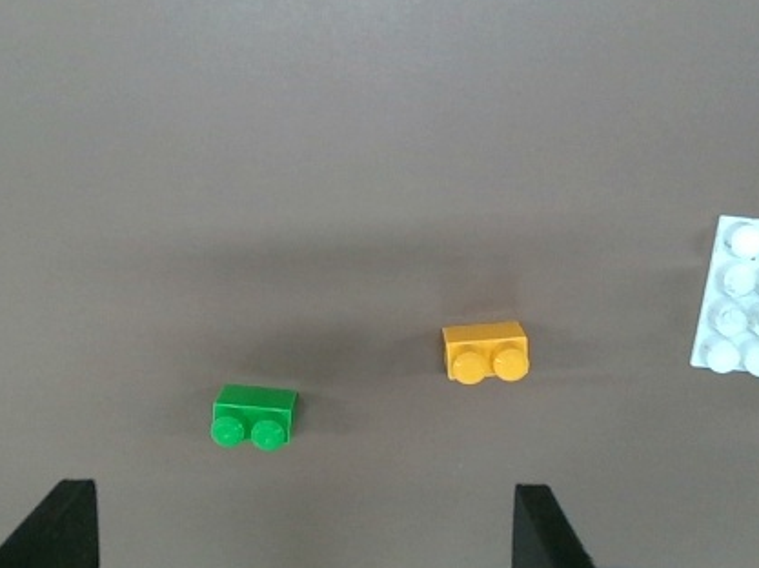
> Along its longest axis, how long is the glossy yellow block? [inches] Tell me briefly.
2.4 in.
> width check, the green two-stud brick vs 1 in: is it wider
yes
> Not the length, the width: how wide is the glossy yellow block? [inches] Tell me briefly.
1.7 in or so.
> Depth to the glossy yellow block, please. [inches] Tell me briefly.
Roughly 21.4 in.
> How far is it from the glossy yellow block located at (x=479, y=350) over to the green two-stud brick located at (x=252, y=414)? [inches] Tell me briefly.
roughly 7.3 in
